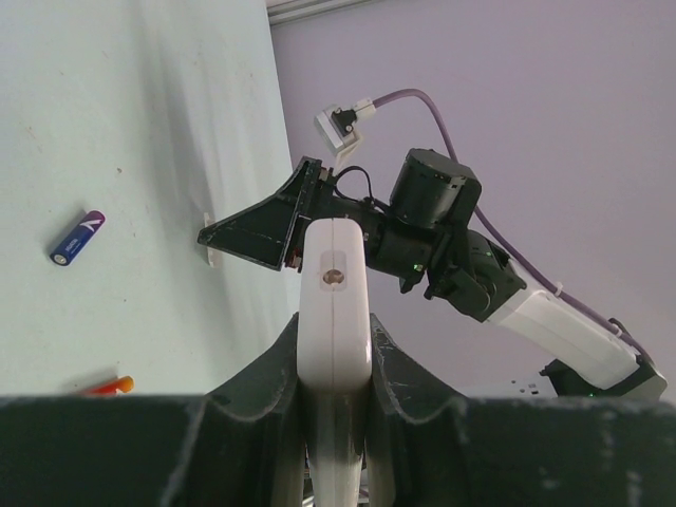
<question>Estimate depth: pixel (x=87, y=148). Use mm. Digits only.</question>
<answer>260</answer>
<question>Tell me which of pixel (x=90, y=181) and the white remote control located at (x=335, y=277) is more distant from the lens.</question>
<answer>pixel (x=90, y=181)</answer>
<question>How far off is pixel (x=381, y=316) from whoever took this picture? Use mm. Digits only.</question>
<answer>865</answer>
<question>i need the depth for pixel (x=24, y=426)
Use mm. Digits only.</question>
<answer>31</answer>
<question>distance camera pixel (x=652, y=115)
Use mm. Digits only.</question>
<answer>749</answer>
